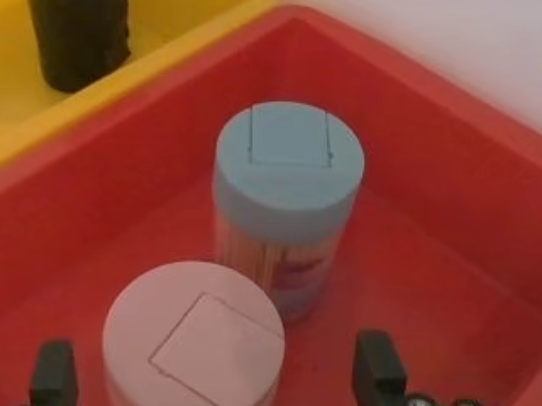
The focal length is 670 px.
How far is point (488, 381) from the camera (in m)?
0.26
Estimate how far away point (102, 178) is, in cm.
26.5
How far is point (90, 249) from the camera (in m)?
0.28
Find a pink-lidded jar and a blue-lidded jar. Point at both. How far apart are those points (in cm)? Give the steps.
Pink-lidded jar: pixel (192, 371), depth ≈ 17.3 cm
Blue-lidded jar: pixel (288, 202), depth ≈ 21.0 cm
Gap in the image plane ≈ 5.4 cm
Depth gap = 21.0 − 17.3 = 3.7 cm
Total distance = √(gap in the image plane² + depth gap²) = √(5.4² + 3.7²) = 6.5 cm
